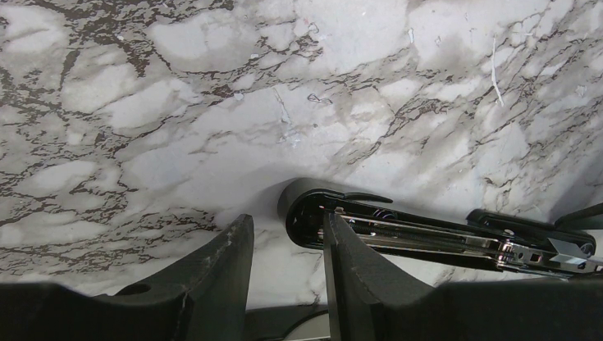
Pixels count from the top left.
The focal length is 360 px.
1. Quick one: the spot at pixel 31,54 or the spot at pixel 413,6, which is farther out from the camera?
The spot at pixel 413,6
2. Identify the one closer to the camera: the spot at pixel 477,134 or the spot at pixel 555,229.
The spot at pixel 477,134
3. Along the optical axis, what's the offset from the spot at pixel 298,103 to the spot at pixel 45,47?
Roughly -4.0 centimeters
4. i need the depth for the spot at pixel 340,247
Roughly 10.3 centimeters
